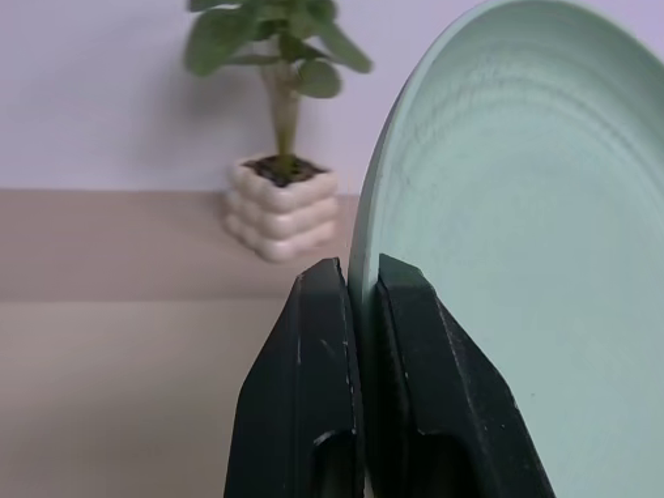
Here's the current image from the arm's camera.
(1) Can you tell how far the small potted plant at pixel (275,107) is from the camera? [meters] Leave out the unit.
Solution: 0.476
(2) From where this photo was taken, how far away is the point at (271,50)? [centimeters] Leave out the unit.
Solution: 46.2
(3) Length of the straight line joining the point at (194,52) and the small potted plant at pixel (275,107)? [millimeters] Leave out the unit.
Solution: 96
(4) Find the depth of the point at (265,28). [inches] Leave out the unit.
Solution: 17.3
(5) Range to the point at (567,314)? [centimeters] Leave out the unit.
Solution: 15.3
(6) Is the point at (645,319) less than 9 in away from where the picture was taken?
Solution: yes
